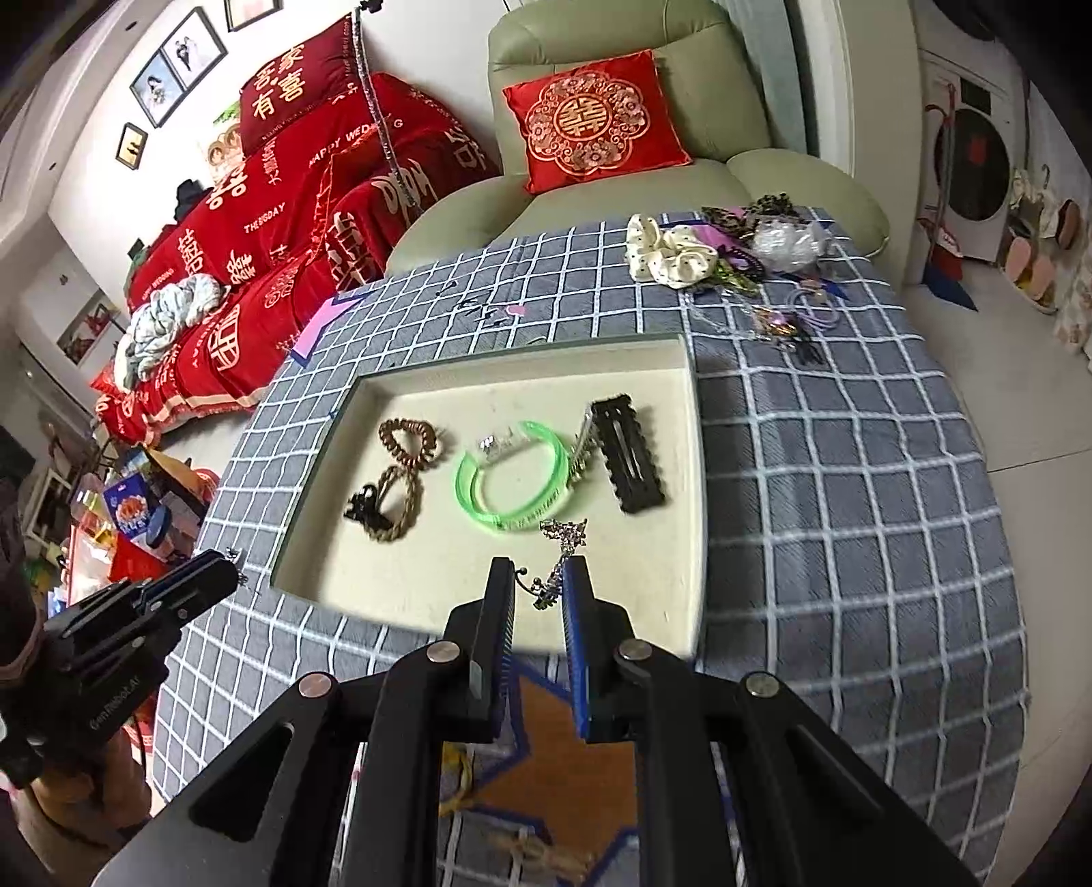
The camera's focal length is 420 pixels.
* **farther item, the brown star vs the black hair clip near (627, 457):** black hair clip
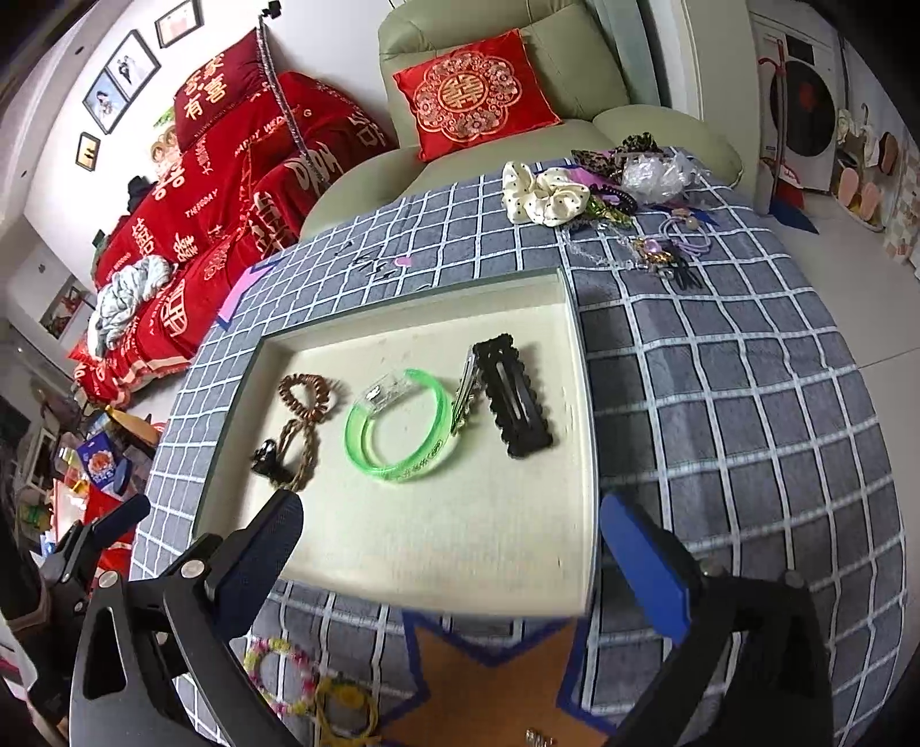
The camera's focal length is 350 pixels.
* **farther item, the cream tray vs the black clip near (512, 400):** black clip
